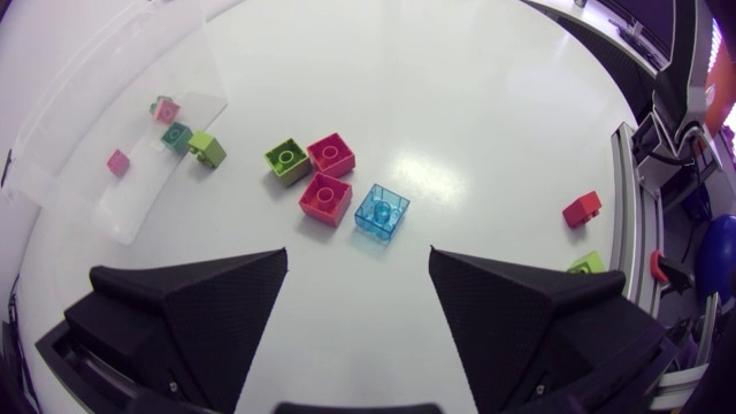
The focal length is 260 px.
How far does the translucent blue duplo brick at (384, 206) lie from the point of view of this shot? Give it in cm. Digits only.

19.9

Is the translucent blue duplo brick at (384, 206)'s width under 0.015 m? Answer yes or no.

No.

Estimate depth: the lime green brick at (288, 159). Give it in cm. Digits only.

23.3

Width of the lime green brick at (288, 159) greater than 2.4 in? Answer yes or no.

No.

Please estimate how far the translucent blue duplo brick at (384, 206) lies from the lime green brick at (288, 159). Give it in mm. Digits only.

100

